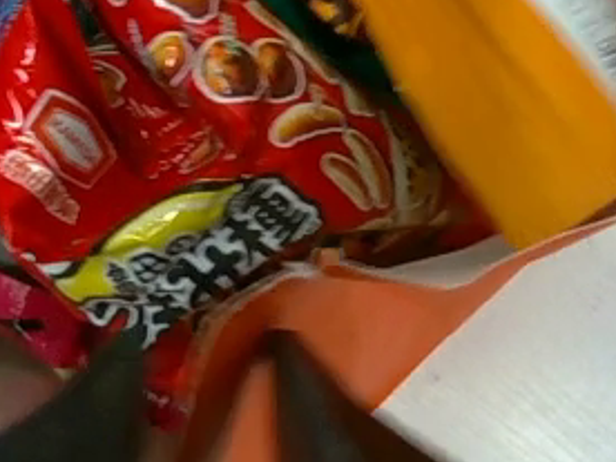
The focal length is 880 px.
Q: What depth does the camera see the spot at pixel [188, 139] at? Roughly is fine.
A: roughly 15 centimeters
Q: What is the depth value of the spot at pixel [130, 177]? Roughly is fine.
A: roughly 15 centimeters
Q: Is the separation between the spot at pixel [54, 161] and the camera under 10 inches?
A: yes
